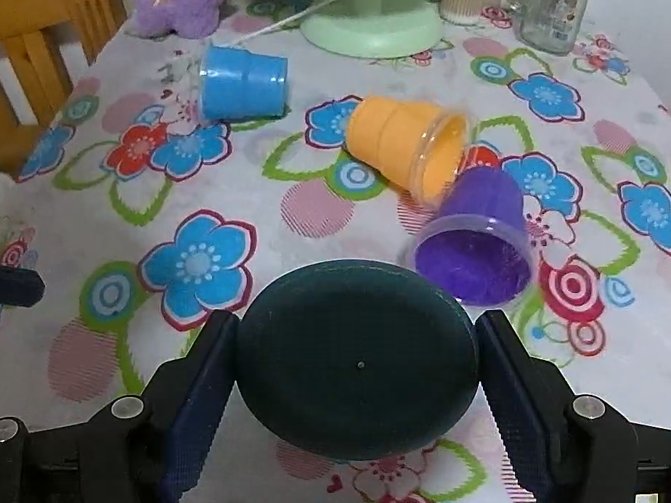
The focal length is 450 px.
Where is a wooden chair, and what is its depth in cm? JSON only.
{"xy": [14, 49], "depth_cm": 54.4}
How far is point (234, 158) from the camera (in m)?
0.365
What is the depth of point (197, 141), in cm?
38.0
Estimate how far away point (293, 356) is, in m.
0.104
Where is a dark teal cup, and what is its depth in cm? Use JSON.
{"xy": [355, 360], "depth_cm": 10.4}
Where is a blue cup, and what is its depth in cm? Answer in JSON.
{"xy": [240, 86], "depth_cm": 36.1}
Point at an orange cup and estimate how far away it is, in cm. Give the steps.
Location: (409, 143)
Endpoints: (391, 185), (417, 100)
Apparent size = √((417 - 391)² + (185 - 100)²) = 89 px
Real size ≈ 6.4 cm
Depth = focal length × real size / apparent size = 450 × 6.4 / 89 = 32.4 cm
